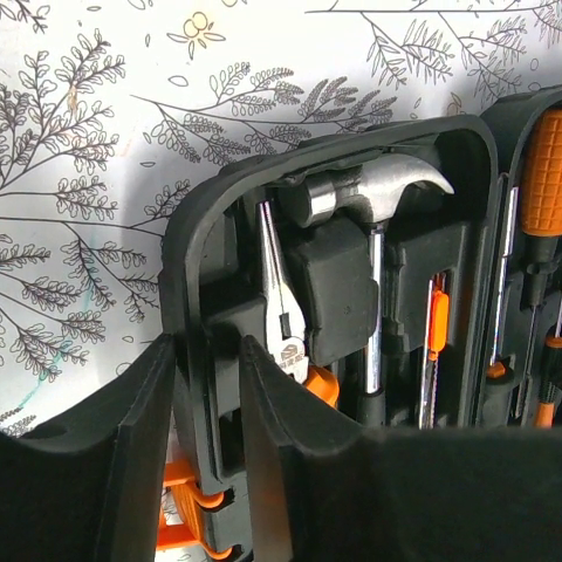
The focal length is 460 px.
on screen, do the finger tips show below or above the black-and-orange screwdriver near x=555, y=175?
The finger tips appear below the black-and-orange screwdriver near x=555, y=175 in the 2D image.
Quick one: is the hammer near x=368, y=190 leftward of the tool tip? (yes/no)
No
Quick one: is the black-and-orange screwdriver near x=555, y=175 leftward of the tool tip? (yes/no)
No
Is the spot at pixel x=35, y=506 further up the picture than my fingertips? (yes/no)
No.
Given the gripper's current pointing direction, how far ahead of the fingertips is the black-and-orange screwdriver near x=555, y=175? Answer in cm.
9.5 centimetres ahead.
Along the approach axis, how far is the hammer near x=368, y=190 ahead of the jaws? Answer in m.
Around 0.046 metres forward.
